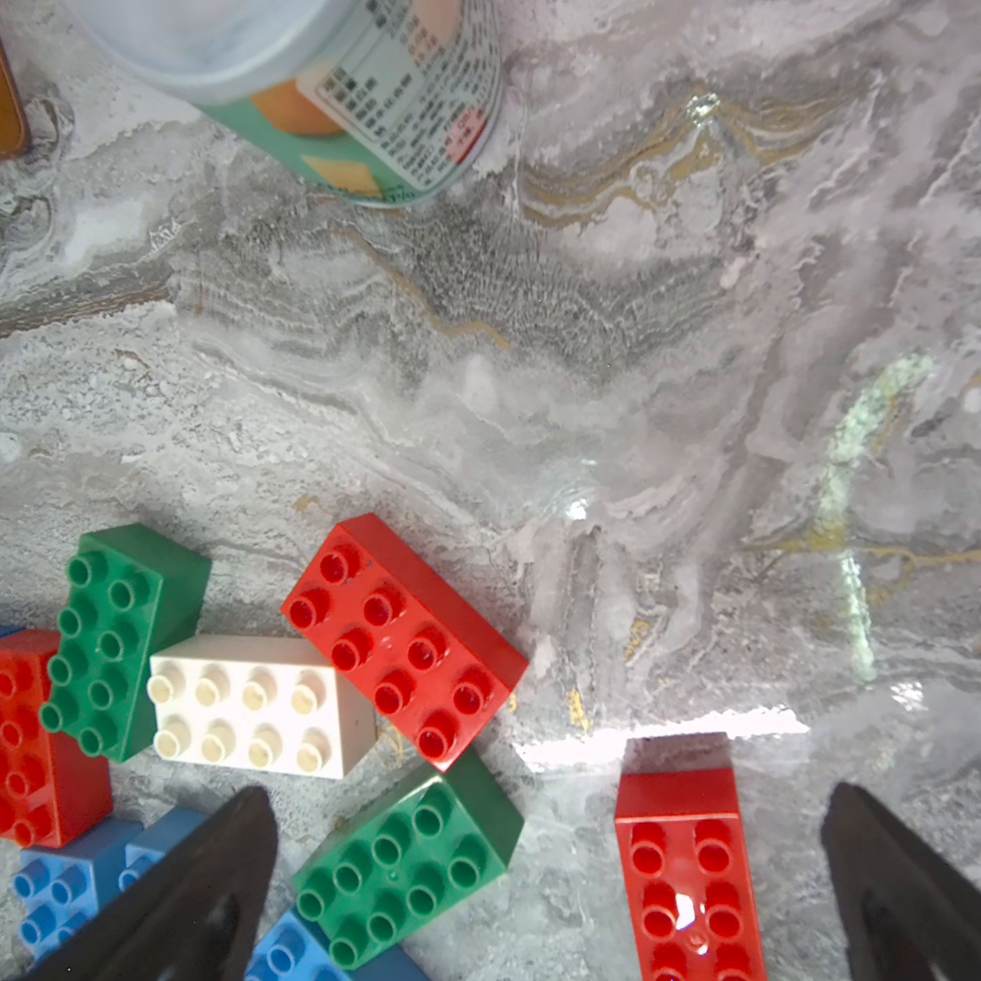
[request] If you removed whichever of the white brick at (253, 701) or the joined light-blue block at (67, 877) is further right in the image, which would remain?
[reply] The joined light-blue block
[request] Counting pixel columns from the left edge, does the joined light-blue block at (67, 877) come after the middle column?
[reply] No
